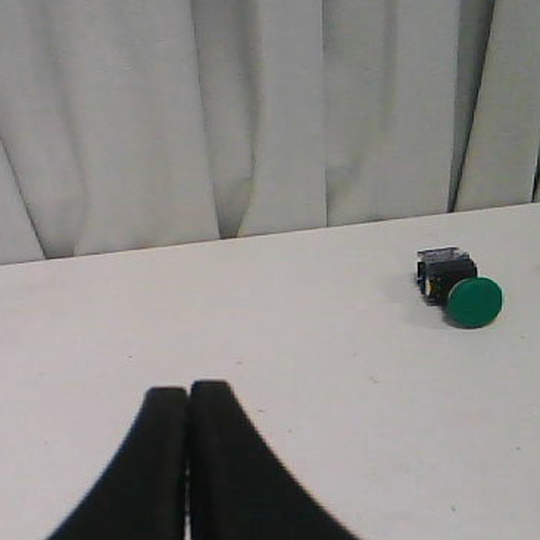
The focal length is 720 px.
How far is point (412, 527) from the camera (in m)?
0.357
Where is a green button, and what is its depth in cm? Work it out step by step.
Pixel: (475, 297)
Edge pixels: (448, 302), (502, 302)
Size in pixels = 502 - 448 = 54 px
True size ~ 3.6 cm
Distance from the camera = focal length * true size / size in pixels = 720 * 3.6 / 54 = 48.0 cm
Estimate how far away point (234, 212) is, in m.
0.680
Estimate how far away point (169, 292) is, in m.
0.602
